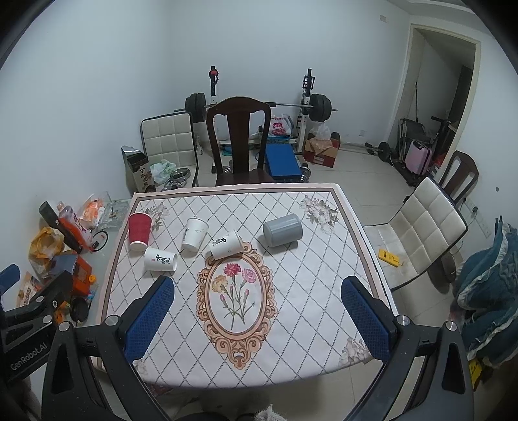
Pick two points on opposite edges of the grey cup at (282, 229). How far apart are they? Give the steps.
Real span ≈ 7.8 cm
Opposite edges: (279, 218), (286, 243)
Span in the image = √((286 - 279)² + (243 - 218)²) = 26 px
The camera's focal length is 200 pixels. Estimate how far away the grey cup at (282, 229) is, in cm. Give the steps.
Depth = focal length × real span / span in the image = 200 × 7.8 / 26 = 60.0 cm
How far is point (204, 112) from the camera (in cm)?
177.3
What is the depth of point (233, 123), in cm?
118.4
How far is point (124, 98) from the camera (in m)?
0.890
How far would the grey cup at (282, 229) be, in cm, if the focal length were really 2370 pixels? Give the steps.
Depth = focal length × real span / span in the image = 2370 × 7.8 / 26 = 711.0 cm
